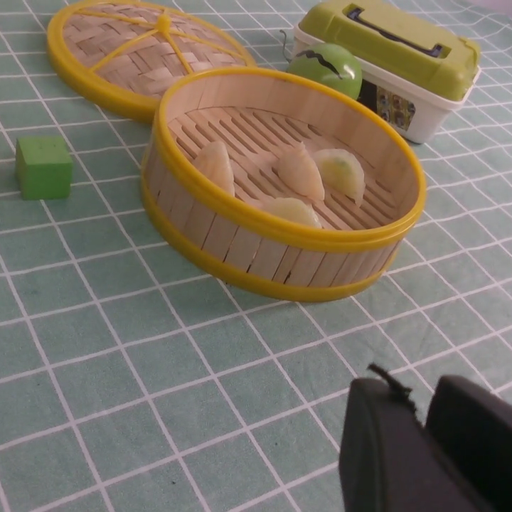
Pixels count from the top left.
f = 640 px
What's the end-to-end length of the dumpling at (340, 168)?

approx. 2.0 inches

